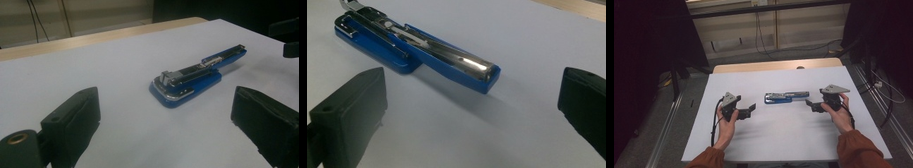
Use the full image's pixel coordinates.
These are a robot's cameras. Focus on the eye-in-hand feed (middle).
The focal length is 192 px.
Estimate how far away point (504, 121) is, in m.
0.157
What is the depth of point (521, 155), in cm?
13.8
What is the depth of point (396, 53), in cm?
19.7
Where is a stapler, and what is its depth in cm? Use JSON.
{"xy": [413, 47], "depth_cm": 17.6}
